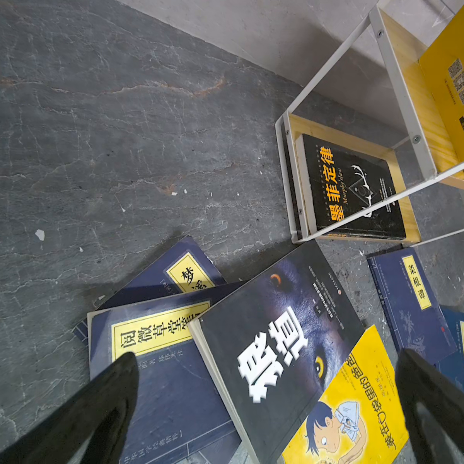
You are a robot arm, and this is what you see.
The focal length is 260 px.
Please identify whether the yellow cartoon book seen at (352, 429) or the yellow label seen at (141, 335) is farther from the gripper's fingertips.
Answer:
The yellow cartoon book
With respect to the yellow cartoon book seen at (352, 429), is the black book seen at (275, 339) on the right or the left as seen in the photo?
Answer:
Left
Relative to the photo, should the black book seen at (275, 339) be pushed down or up so it arrives at the yellow cartoon book seen at (352, 429)?
Answer:
Down
